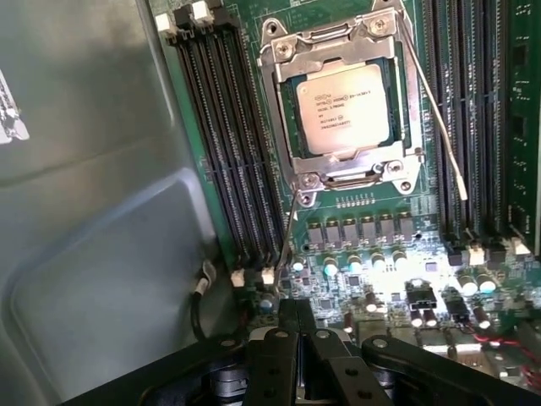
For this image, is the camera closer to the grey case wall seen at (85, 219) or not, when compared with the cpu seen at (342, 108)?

yes

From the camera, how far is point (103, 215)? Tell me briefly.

Estimated at 13 centimetres.

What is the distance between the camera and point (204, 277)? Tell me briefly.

About 21 centimetres.

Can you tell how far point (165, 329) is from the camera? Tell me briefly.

Maybe 16 centimetres.

